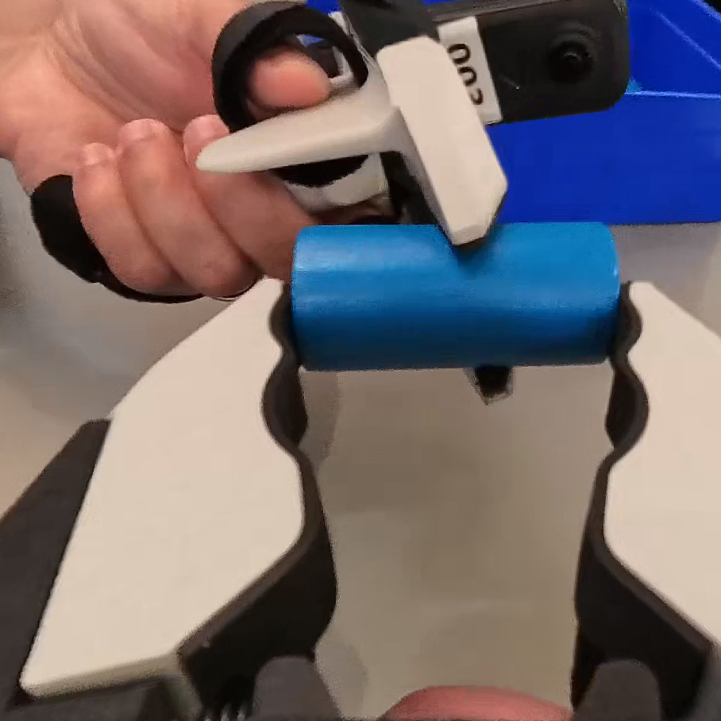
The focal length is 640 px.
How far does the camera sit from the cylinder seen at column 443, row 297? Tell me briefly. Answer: Around 11.8 centimetres.
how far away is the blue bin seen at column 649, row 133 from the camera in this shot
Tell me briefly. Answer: Approximately 34.7 centimetres.
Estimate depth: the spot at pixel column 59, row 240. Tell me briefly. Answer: Close to 20.9 centimetres.
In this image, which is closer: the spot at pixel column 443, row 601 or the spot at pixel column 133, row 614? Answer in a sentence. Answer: The spot at pixel column 133, row 614 is closest.
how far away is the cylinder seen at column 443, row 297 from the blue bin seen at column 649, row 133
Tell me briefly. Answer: About 30.3 centimetres.
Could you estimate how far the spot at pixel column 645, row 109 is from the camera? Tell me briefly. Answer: 33.1 centimetres, roughly.
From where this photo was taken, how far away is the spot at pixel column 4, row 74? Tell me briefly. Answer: Roughly 22.6 centimetres.
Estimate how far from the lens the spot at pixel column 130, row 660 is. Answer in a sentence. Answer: I'd say 6.6 centimetres.
